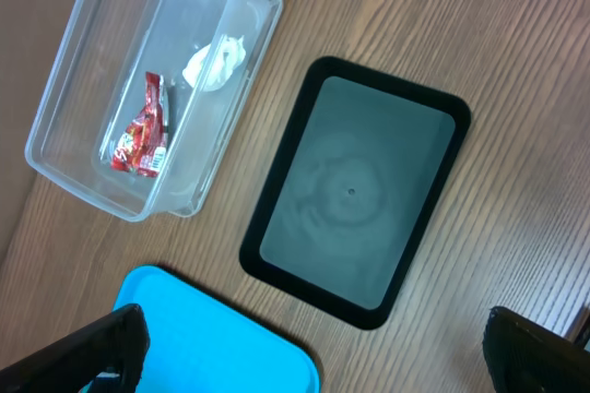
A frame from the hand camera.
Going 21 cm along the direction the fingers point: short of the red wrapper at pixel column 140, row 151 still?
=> Yes
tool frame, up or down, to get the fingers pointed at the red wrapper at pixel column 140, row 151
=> Down
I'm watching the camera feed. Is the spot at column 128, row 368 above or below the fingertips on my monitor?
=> Below
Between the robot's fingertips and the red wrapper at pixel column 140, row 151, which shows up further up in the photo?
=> The red wrapper at pixel column 140, row 151
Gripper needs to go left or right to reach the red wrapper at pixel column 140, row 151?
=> Left
